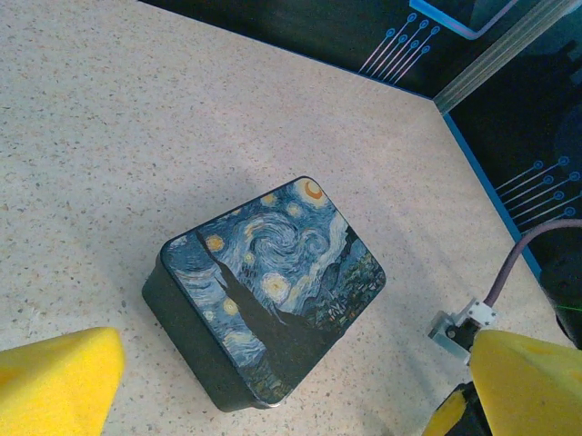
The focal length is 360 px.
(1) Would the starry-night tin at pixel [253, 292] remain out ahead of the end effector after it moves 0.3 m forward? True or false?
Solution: False.
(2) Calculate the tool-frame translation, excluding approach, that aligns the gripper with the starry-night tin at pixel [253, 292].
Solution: To line the gripper up with the starry-night tin at pixel [253, 292] in its own frame, it should move 3.0 cm to the left and 8.9 cm down.
